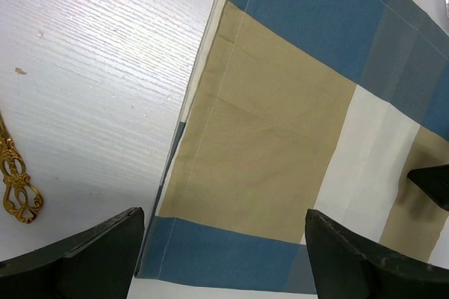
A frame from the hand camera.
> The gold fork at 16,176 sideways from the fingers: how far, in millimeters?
157 mm to the left.
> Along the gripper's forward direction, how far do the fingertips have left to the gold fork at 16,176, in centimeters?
5.8 cm.
